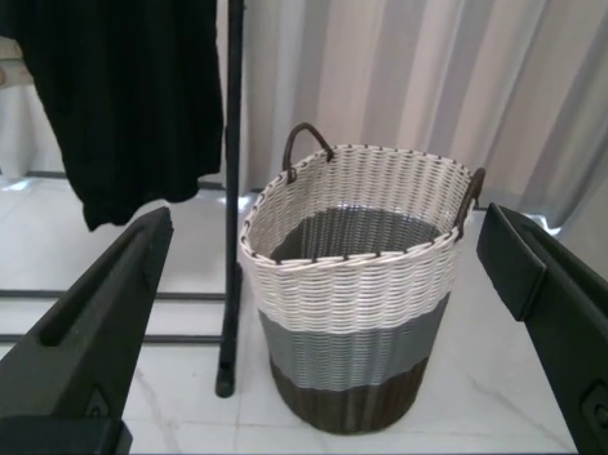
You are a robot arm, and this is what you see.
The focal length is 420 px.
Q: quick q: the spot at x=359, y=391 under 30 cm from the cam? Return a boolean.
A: false
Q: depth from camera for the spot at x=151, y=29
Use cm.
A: 61.3 cm from the camera.
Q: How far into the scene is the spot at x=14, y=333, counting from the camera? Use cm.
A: About 91.3 cm from the camera.
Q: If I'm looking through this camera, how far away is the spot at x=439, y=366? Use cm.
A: Roughly 96.9 cm.
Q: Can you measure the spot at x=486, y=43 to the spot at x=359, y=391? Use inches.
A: Roughly 42.5 in.
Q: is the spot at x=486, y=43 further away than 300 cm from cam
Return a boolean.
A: false
